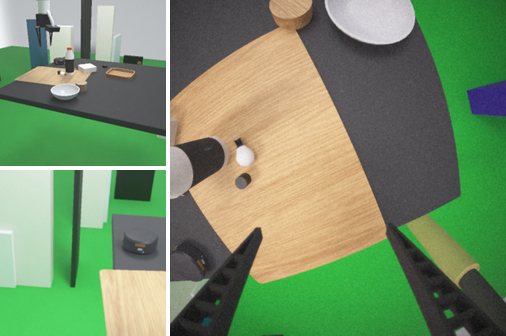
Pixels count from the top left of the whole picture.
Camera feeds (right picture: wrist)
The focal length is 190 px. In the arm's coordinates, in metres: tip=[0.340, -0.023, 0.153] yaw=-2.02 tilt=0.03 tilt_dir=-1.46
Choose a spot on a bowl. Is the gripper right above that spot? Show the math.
Bowl: pixel (373, 19)
Going straight down, the gripper lands at: (318, 156)
Gap right in the image ≈ 0.085 m
Gap up in the image ≈ 0.203 m
Image right, in the arm's axes = (cos(yaw), sin(yaw)) = (cos(-2.02), sin(-2.02)) = (-0.434, -0.901)
Image up, in the arm's axes = (-sin(yaw), cos(yaw)) = (0.901, -0.434)
Move = gap right · image right + gap up · image up = 0.085 · (-0.434, -0.901) + 0.203 · (0.901, -0.434) = (0.146, -0.165) m
Target = tip + move = (0.340, -0.023) + (0.146, -0.165) = (0.486, -0.188) m
Distance to move = √(0.146² + (-0.165)²) = 0.220 m
Lined up (within 0.02 m)? 0.220 ≥ 0.02, so no
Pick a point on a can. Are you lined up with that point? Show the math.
Can: pixel (189, 261)
Going straight down, the gripper lands at: (318, 156)
Gap right in the image ≈ -0.255 m
Gap up in the image ≈ -0.182 m
Image right, in the arm's axes = (cos(yaw), sin(yaw)) = (cos(-2.02), sin(-2.02)) = (-0.434, -0.901)
Image up, in the arm's axes = (-sin(yaw), cos(yaw)) = (0.901, -0.434)
Move = gap right · image right + gap up · image up = -0.255 · (-0.434, -0.901) + (-0.182) · (0.901, -0.434) = (-0.053, 0.309) m
Target = tip + move = (0.340, -0.023) + (-0.053, 0.309) = (0.287, 0.286) m
Distance to move = √((-0.053)² + 0.309²) = 0.314 m
Lined up (within 0.02 m)? 0.314 ≥ 0.02, so no
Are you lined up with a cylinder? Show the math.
Cylinder: pixel (291, 13)
Going straight down, the gripper lands at: (318, 156)
Gap right in the image ≈ -0.029 m
Gap up in the image ≈ 0.191 m
Image right, in the arm's axes = (cos(yaw), sin(yaw)) = (cos(-2.02), sin(-2.02)) = (-0.434, -0.901)
Image up, in the arm's axes = (-sin(yaw), cos(yaw)) = (0.901, -0.434)
Move = gap right · image right + gap up · image up = -0.029 · (-0.434, -0.901) + 0.191 · (0.901, -0.434) = (0.185, -0.057) m
Target = tip + move = (0.340, -0.023) + (0.185, -0.057) = (0.525, -0.080) m
Distance to move = √(0.185² + (-0.057)²) = 0.194 m
Lined up (within 0.02 m)? 0.194 ≥ 0.02, so no
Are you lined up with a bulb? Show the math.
Bulb: pixel (244, 153)
Going straight down, the gripper lands at: (318, 156)
Gap right in the image ≈ -0.098 m
Gap up in the image ≈ 0.013 m
Image right, in the arm's axes = (cos(yaw), sin(yaw)) = (cos(-2.02), sin(-2.02)) = (-0.434, -0.901)
Image up, in the arm's axes = (-sin(yaw), cos(yaw)) = (0.901, -0.434)
Move = gap right · image right + gap up · image up = -0.098 · (-0.434, -0.901) + 0.013 · (0.901, -0.434) = (0.054, 0.083) m
Target = tip + move = (0.340, -0.023) + (0.054, 0.083) = (0.394, 0.060) m
Distance to move = √(0.054² + 0.083²) = 0.099 m
Lined up (within 0.02 m)? 0.099 ≥ 0.02, so no
